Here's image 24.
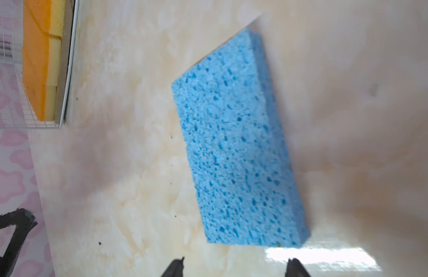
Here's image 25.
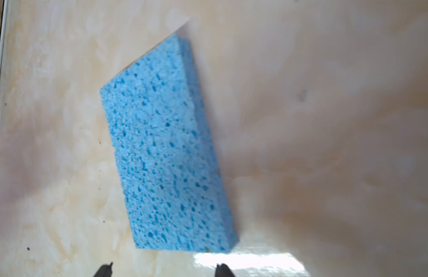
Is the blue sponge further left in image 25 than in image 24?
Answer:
yes
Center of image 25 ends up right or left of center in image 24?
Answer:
right
